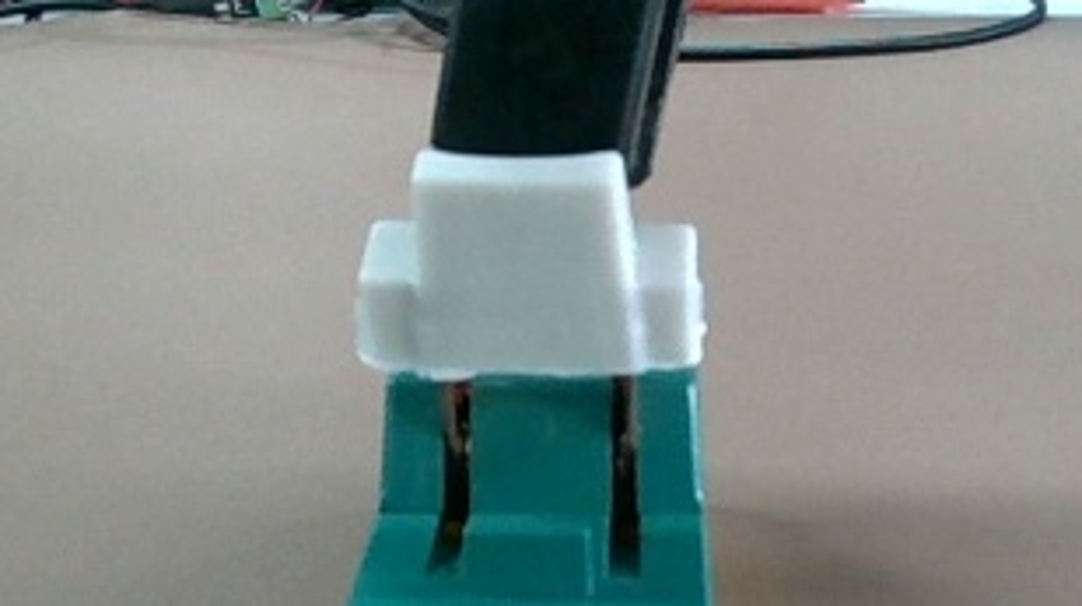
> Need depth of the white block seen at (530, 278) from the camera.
approximately 6.0 inches
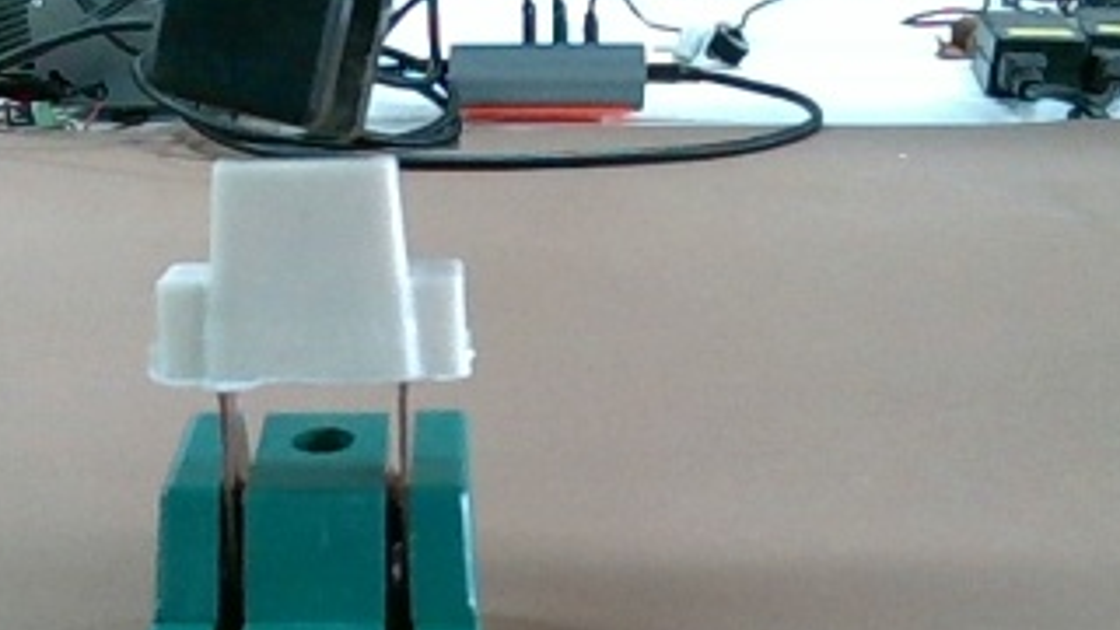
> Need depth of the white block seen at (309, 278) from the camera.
approximately 6.4 inches
